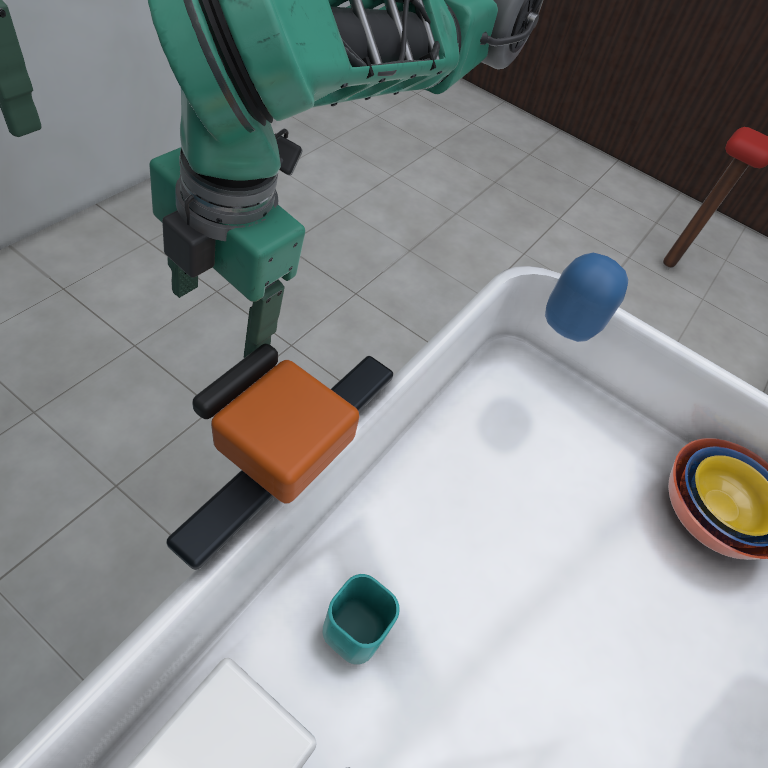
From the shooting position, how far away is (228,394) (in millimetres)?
473

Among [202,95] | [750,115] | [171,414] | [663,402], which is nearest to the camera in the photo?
[202,95]

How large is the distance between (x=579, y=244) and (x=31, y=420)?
6.150ft

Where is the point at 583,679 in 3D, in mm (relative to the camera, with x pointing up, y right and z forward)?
(-288, 194, 581)

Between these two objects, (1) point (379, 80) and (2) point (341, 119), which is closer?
(1) point (379, 80)

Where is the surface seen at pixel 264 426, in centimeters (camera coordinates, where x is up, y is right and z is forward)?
(-3.3, -9.2, 45.9)

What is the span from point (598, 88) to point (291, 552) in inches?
101.73

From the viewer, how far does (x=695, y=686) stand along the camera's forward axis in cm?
59.5

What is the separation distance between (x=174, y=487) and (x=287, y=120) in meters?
1.652

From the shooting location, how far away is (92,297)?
1711 mm

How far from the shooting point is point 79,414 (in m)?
1.485

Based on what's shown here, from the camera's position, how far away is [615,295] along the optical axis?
2.020 ft

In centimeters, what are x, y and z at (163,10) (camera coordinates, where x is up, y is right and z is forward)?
(18.5, -10.9, 29.5)

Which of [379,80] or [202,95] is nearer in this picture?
[202,95]

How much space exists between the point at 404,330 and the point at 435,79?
131.6 cm

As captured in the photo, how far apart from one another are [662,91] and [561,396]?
2.168 meters

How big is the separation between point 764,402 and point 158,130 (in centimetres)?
195.3

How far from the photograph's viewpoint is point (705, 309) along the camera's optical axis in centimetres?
212.8

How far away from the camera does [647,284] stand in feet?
7.083

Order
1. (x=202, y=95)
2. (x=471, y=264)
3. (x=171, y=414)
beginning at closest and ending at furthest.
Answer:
1. (x=202, y=95)
2. (x=171, y=414)
3. (x=471, y=264)

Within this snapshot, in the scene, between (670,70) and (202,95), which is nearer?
(202,95)

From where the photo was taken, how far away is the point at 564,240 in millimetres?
2235

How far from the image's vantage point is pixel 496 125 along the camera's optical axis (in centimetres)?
265.9
